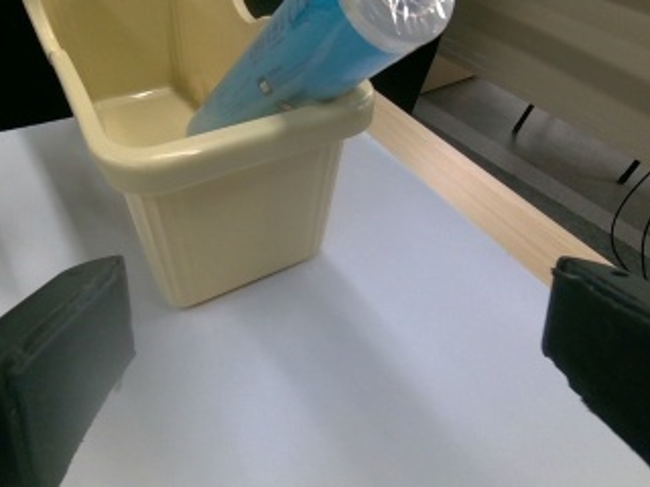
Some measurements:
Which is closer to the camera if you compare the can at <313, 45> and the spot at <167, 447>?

can at <313, 45>

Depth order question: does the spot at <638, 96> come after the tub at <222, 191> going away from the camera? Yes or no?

Yes.

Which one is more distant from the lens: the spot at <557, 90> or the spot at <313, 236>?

spot at <557, 90>

